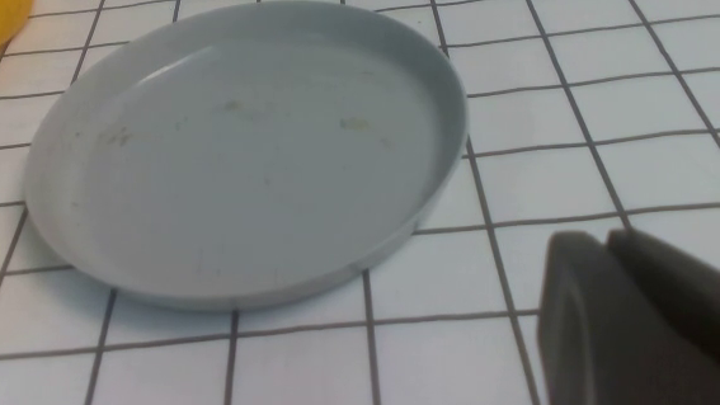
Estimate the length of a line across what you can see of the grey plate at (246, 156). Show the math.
Real span ≈ 19.7 cm
Opposite edges: (26, 190), (467, 122)
Span in the image = √((467 - 26)² + (190 - 122)²) = 446 px
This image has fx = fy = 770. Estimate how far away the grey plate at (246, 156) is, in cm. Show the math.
Depth = focal length × real span / span in the image = 770 × 19.7 / 446 = 34.0 cm
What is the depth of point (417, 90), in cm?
38.0
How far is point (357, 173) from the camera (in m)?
0.344
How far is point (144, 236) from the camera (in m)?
0.332
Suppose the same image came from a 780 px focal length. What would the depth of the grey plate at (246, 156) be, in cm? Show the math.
Depth = focal length × real span / span in the image = 780 × 19.7 / 446 = 34.5 cm
